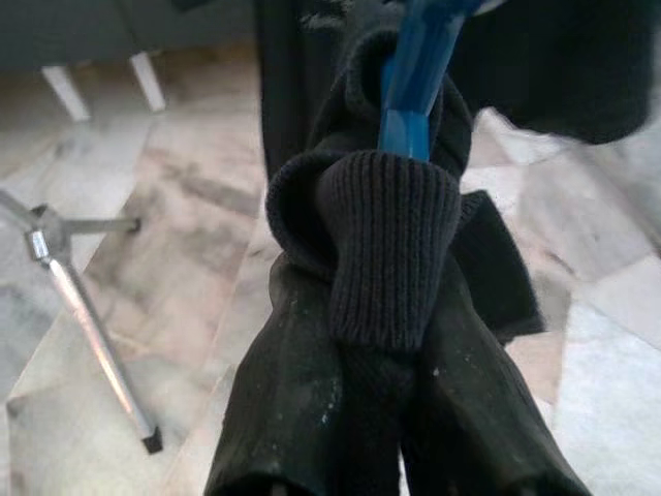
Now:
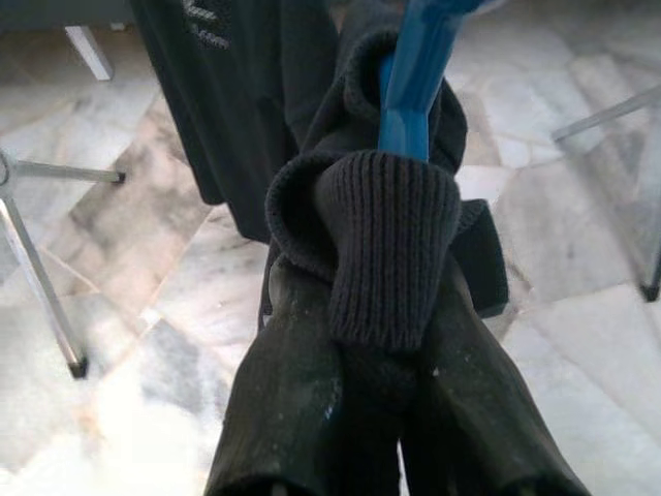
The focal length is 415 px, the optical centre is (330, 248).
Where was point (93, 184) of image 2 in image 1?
[104, 235]
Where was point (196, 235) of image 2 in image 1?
[240, 272]
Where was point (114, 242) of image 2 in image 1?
[148, 294]
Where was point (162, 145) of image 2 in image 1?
[173, 182]
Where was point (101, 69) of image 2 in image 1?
[80, 109]
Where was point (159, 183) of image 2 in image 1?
[181, 224]
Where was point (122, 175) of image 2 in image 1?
[137, 221]
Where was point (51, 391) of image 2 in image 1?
[124, 474]
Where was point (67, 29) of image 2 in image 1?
[45, 70]
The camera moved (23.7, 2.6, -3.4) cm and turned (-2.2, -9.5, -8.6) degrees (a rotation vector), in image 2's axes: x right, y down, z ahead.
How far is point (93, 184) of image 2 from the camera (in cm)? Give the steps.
Match in image 1: (104, 235)
Lens distortion: small
Corrected for the turn = (104, 235) rotated by (2.2, 9.5, 8.6) degrees = (191, 194)
Shift in x = 191 - 93 = 98 px
Pixels from centre = 191 - 330 = -139 px
Depth = (focal length * move right - pixels from centre * move ahead) / shift = (415 * 23.7 - (-139) * (-3.4)) / 98 = (9835.5 - 472.6) / 98 = 9362.9 / 98 = 95.5 cm
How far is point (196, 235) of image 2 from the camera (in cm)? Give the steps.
Match in image 1: (240, 272)
Lens distortion: small
Corrected for the turn = (240, 272) rotated by (2.2, 9.5, 8.6) degrees = (309, 247)
Shift in x = 309 - 196 = 113 px
Pixels from centre = 309 - 330 = -21 px
Depth = (focal length * move right - pixels from centre * move ahead) / shift = (415 * 23.7 - (-21) * (-3.4)) / 113 = (9835.5 - 71.4) / 113 = 9764.1 / 113 = 86.4 cm
